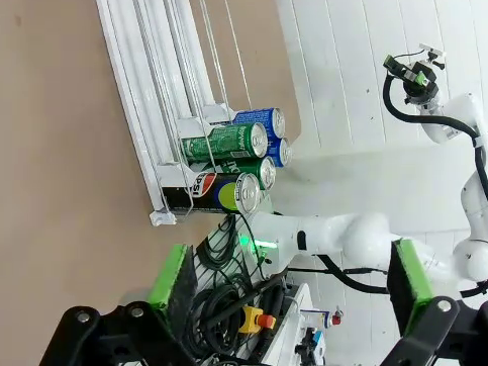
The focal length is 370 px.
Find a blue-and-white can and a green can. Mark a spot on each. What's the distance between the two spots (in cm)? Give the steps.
Blue-and-white can: pixel (271, 116), depth ≈ 57.5 cm
Green can: pixel (232, 141), depth ≈ 51.8 cm
Difference across the image ≈ 7.1 cm
Depth difference = 57.5 − 51.8 = 5.7 cm
Total distance = √(difference across the image² + depth difference²) = √(7.1² + 5.7²) = 9.1 cm
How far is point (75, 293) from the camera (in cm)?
38.5
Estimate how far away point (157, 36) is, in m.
0.546
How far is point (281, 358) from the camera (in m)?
1.014
